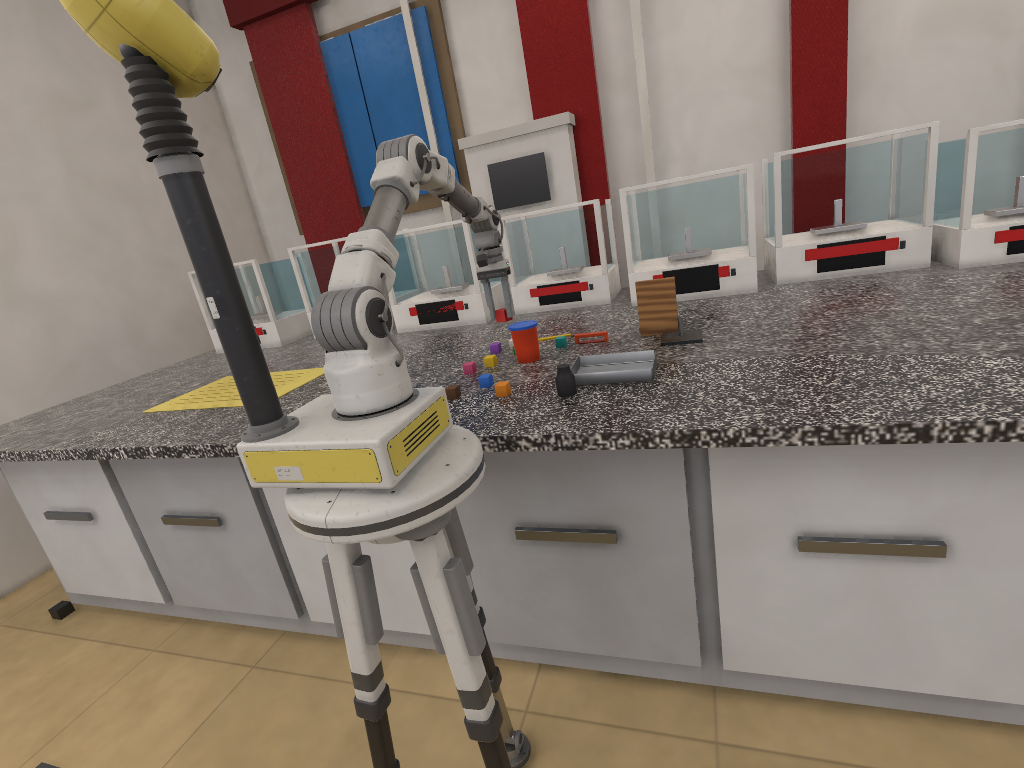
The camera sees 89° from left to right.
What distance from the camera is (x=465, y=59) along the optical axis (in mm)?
3295

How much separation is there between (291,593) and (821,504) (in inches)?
63.53

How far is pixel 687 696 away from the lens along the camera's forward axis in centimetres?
141.9

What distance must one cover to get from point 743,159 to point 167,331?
12.285 feet

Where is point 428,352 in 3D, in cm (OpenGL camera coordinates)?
(-32.9, 12.4, -205.9)

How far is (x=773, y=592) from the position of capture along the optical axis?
1200 mm

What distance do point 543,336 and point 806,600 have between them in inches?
45.97

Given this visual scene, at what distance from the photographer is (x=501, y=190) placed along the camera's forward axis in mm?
3196

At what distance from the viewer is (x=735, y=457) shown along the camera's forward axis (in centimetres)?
111.7

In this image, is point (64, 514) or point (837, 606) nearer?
point (837, 606)

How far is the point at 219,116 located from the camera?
3.908 meters

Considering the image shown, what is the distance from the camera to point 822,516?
110.3cm

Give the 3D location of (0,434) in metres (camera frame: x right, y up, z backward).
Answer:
(-2.001, -0.198, -2.042)

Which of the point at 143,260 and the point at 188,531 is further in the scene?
the point at 143,260

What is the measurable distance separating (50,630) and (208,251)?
246.5cm

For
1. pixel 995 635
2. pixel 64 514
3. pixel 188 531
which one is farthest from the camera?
pixel 64 514

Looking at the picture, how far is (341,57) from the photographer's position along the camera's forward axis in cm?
344.5

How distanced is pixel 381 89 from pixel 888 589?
3.717 m

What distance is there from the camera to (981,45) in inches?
100.50

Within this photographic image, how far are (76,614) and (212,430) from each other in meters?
1.523

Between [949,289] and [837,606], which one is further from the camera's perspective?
[949,289]

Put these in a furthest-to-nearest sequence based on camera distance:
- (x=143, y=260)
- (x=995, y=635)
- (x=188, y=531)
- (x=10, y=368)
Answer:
(x=143, y=260), (x=10, y=368), (x=188, y=531), (x=995, y=635)

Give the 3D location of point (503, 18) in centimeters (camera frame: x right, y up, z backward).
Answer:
(-5.1, 220.6, -315.0)
